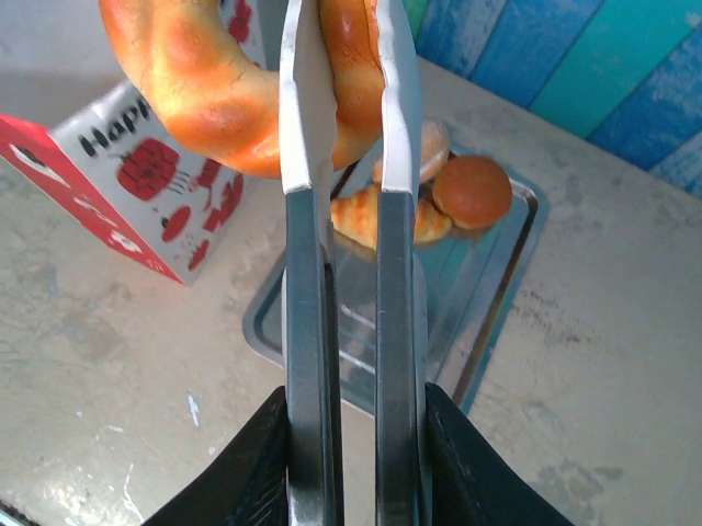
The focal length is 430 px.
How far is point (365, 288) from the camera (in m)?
0.497
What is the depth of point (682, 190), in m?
0.597
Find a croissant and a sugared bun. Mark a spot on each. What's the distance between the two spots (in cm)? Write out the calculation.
Croissant: at (354, 214), depth ≈ 48.2 cm
Sugared bun: at (472, 191), depth ≈ 49.9 cm
Gap across the image ≈ 14.0 cm
Depth gap = 49.9 - 48.2 = 1.7 cm
Total distance = sqrt(gap across the image^2 + depth gap^2) = sqrt(14.0^2 + 1.7^2) = 14.1 cm
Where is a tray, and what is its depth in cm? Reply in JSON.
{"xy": [474, 273], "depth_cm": 51.4}
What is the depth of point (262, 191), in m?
0.527
